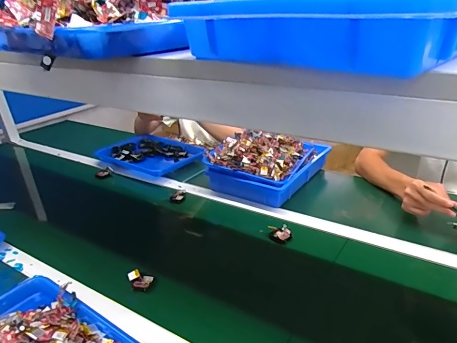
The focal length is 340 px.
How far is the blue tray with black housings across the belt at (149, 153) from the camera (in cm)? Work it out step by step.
Edge pixels: (95, 154), (203, 151)
Actual size ~ 38.5 cm
Size in pixels = sqrt((203 - 95)**2 + (154 - 151)**2) = 108 px
Depth = focal length * actual size / size in pixels = 340 * 38.5 / 108 = 121.2 cm
